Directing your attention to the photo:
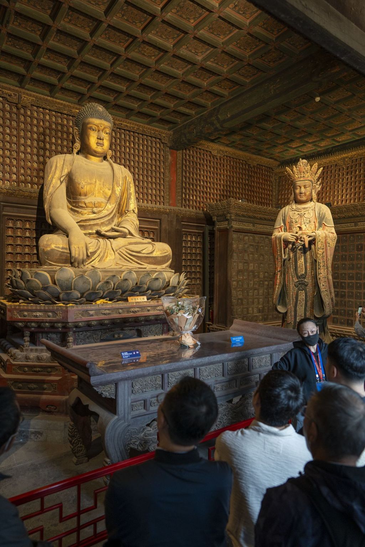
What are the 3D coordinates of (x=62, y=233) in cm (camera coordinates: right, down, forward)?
(-167, -56, 507)

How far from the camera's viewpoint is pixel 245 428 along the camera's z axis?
4.52 ft

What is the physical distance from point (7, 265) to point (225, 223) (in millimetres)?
4002

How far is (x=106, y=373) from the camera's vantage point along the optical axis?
199 cm

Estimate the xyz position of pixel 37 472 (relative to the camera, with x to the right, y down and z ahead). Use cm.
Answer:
(-100, 137, 250)

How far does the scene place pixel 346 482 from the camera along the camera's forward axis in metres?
0.84

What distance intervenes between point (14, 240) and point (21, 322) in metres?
2.40

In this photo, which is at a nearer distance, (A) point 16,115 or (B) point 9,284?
(B) point 9,284

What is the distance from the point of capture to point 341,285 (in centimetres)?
746

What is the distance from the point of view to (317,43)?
3.62 metres

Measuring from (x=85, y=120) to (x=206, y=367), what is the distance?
4.55 m

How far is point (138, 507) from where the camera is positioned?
1.02 metres

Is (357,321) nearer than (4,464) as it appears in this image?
No

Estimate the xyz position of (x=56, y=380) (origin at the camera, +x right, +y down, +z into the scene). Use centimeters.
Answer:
(-121, 103, 351)

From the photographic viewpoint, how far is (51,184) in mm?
5367

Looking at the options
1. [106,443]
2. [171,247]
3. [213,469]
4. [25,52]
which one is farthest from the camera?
[171,247]

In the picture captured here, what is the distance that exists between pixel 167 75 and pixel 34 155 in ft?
8.06

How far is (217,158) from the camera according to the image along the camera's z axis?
7984 millimetres

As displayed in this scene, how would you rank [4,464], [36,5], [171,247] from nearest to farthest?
[4,464] < [36,5] < [171,247]

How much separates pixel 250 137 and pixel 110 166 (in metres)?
3.26

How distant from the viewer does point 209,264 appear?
25.5 ft

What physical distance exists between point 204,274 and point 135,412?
18.7 feet
